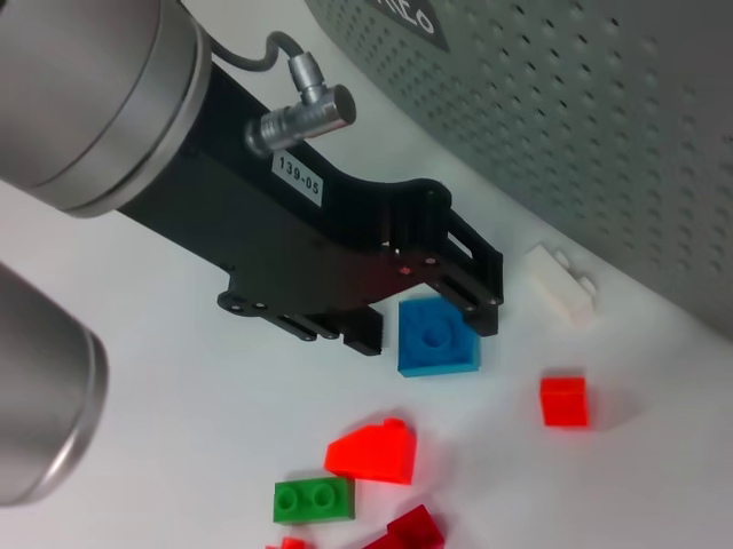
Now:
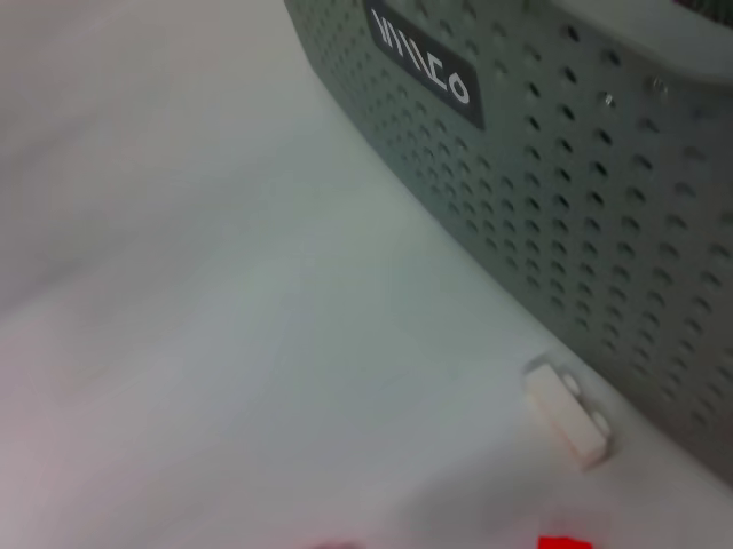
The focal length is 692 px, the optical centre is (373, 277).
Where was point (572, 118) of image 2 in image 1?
[501, 28]
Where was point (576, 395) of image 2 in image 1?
[566, 267]
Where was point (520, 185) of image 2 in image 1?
[485, 93]
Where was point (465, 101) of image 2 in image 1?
[431, 31]
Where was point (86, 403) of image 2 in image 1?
[174, 333]
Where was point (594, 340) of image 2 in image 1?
[571, 215]
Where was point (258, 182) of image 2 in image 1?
hidden
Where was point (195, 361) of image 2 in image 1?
hidden
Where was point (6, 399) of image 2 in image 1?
[110, 340]
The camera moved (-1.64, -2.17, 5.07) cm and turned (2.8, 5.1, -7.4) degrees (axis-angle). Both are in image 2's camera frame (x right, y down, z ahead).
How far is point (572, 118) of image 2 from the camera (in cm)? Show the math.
Match in image 1: (501, 28)
Lens distortion: small
Without the rotation = (501, 28) rotated by (-2.8, -5.1, 7.4) degrees = (465, 83)
Parallax in x = 465 - 572 = -107 px
Pixels from centre = 465 - 373 = 92 px
Depth = (focal length × move right - pixels from centre × move ahead) / parallax = (692 × (-1.64) - 92 × 5.07) / (-107) = (-1134.88 - 466.44) / (-107) = -1601.32 / (-107) = 15.0 cm
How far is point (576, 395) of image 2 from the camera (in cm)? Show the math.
Match in image 1: (566, 267)
Lens distortion: small
Without the rotation = (566, 267) rotated by (-2.8, -5.1, 7.4) degrees = (499, 321)
Parallax in x = 499 - 576 = -77 px
Pixels from centre = 499 - 373 = 126 px
Depth = (focal length × move right - pixels from centre × move ahead) / parallax = (692 × (-1.64) - 126 × 5.07) / (-77) = (-1134.88 - 638.82) / (-77) = -1773.7 / (-77) = 23.0 cm
